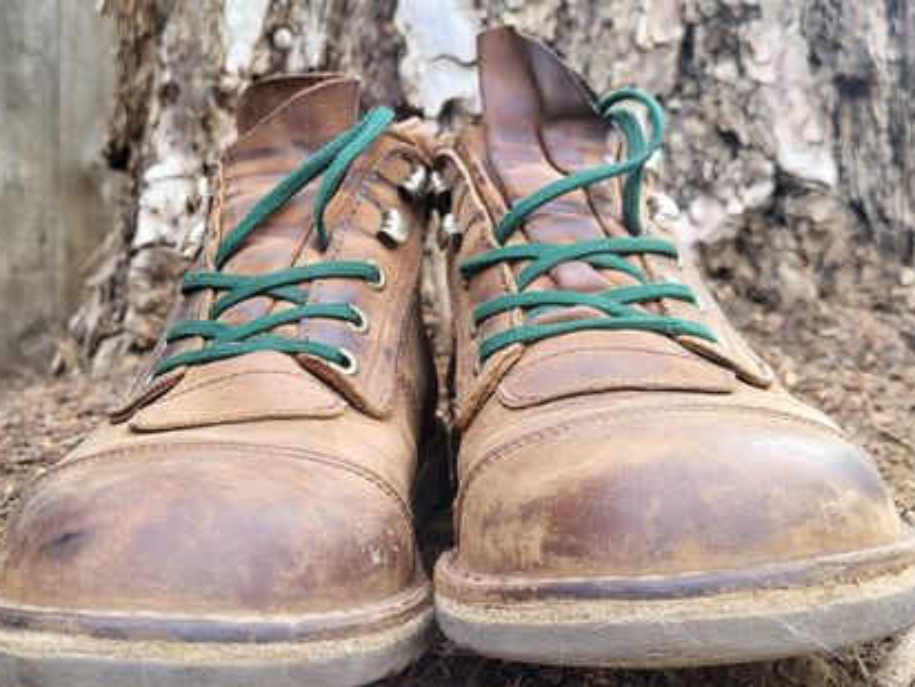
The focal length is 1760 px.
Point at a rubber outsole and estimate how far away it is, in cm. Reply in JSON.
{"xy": [194, 656], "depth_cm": 40.1}
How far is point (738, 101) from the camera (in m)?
0.649
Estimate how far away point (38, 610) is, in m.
0.409
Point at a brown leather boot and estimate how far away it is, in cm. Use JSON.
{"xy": [245, 445], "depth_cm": 44.2}
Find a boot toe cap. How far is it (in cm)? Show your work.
Pixel: (671, 499)
Edge pixels: (458, 512), (880, 485)
Size in the image = sqrt((880 - 458)^2 + (512 - 485)^2) = 423 px
Physical size: about 10.1 cm
Depth = focal length * physical size / size in the image = 1760 * 10.1 / 423 = 42.0 cm
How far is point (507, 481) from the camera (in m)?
0.445
